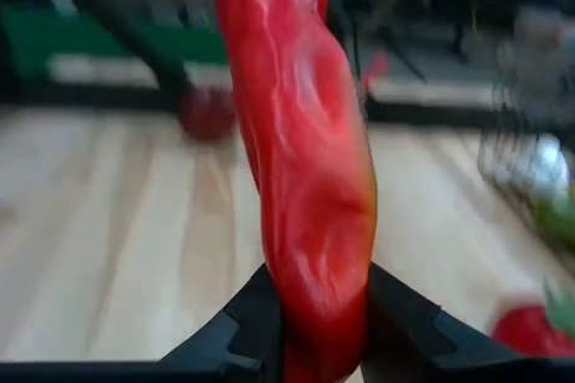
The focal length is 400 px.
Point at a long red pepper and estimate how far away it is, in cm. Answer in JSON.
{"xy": [293, 84], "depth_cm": 9.5}
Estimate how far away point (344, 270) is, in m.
0.086
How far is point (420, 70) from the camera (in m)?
3.267
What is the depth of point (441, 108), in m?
0.571
